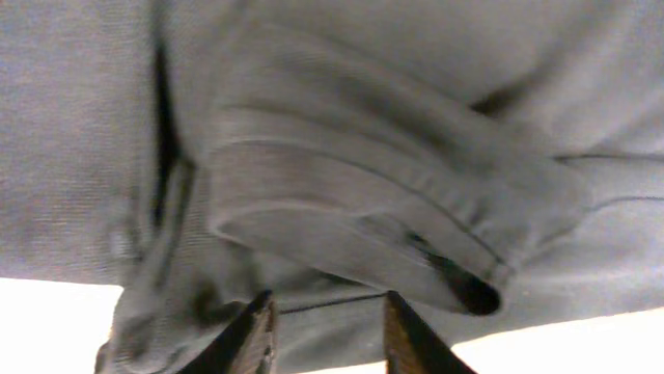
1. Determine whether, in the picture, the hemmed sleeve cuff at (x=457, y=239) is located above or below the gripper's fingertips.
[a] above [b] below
[a]
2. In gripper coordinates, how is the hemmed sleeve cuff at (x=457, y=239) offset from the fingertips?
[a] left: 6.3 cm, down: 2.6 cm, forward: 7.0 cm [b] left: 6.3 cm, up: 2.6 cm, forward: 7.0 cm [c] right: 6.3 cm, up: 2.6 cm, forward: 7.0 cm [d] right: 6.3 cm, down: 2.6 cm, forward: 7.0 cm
[d]
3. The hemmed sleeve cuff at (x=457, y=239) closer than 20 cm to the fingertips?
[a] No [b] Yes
[b]
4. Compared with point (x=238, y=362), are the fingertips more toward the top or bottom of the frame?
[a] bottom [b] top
[b]
